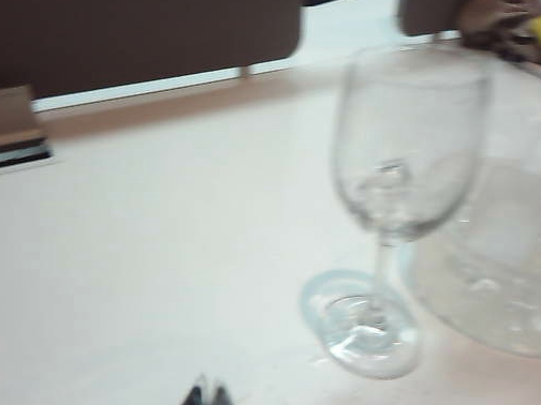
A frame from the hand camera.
- the spot at pixel 8,31 vs the spot at pixel 46,314 depth delta: 22.1 cm
- the spot at pixel 46,245 vs the spot at pixel 442,394 depth delta: 11.1 cm
- the spot at pixel 247,14 vs the spot at pixel 23,135 depth delta: 11.4 cm
- the spot at pixel 458,274 z distance from camera: 38.5 cm
- distance between the spot at pixel 8,31 and the spot at pixel 458,274: 56.5 cm
- Distance (the spot at pixel 46,314, the spot at pixel 247,14): 51.9 cm
